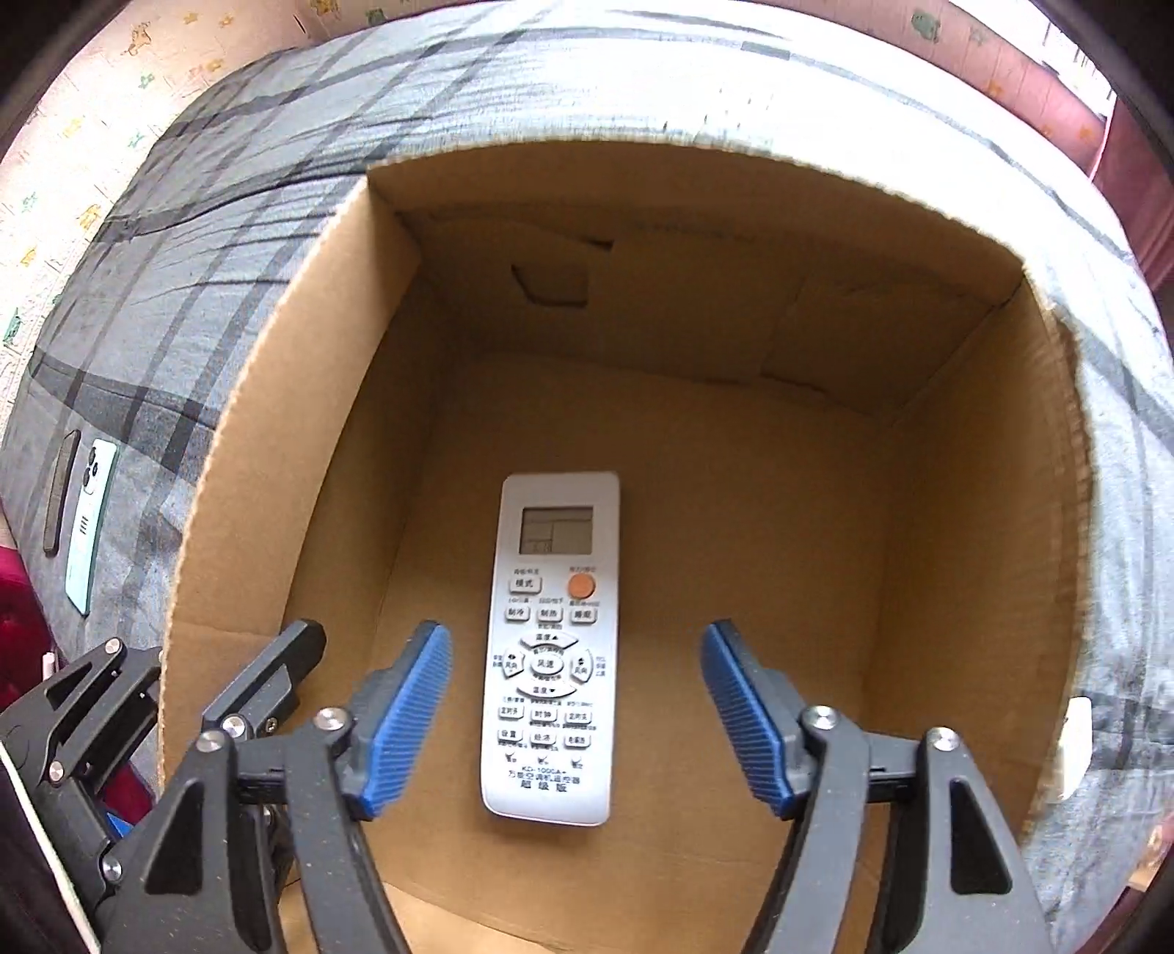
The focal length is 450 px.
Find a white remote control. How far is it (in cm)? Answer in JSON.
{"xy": [548, 717], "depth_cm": 14.4}
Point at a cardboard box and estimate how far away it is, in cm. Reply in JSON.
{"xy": [825, 392], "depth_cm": 16.9}
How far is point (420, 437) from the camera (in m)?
0.188
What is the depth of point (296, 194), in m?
0.287
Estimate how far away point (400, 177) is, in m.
0.112
